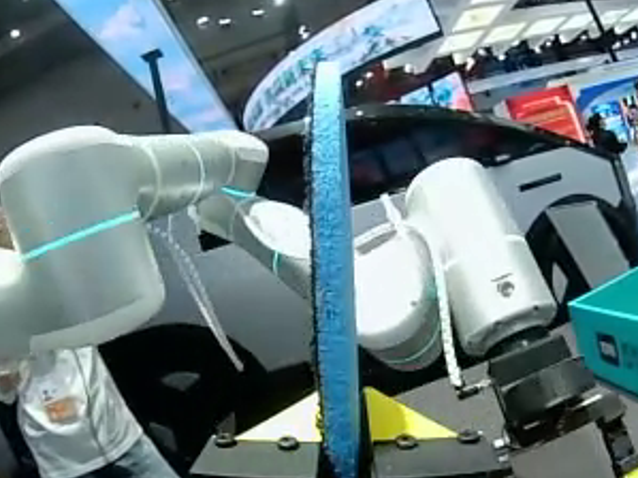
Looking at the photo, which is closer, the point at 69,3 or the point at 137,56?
the point at 69,3

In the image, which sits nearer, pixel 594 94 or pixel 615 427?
pixel 615 427

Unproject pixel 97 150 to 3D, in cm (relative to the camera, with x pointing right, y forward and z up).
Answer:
(-19.7, 36.1, 7.7)

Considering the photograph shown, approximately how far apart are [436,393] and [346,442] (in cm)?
91.3

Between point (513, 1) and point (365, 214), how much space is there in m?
6.513

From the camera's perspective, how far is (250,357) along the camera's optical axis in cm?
267.5

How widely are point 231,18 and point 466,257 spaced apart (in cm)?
671.7

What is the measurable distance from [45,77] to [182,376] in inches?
209.47

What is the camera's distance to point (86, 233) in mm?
345

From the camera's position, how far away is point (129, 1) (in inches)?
195.45

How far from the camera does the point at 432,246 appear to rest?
0.411 meters

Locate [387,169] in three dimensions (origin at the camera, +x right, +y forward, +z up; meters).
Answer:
(0.420, 2.762, 0.431)

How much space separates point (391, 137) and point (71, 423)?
237.1 centimetres

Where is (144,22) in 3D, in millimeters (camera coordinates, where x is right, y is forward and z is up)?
(-2428, 5355, 2925)

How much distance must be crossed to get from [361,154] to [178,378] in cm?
182.3

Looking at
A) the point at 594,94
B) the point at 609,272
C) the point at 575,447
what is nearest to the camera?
the point at 575,447

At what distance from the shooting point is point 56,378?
111.6cm

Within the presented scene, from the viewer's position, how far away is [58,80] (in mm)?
5574

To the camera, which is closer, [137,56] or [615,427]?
[615,427]

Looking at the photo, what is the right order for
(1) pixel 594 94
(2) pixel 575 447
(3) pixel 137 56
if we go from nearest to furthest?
(2) pixel 575 447 < (3) pixel 137 56 < (1) pixel 594 94

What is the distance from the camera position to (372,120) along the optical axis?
2.797 metres

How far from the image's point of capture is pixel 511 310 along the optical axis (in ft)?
1.146

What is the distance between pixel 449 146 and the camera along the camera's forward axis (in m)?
2.777
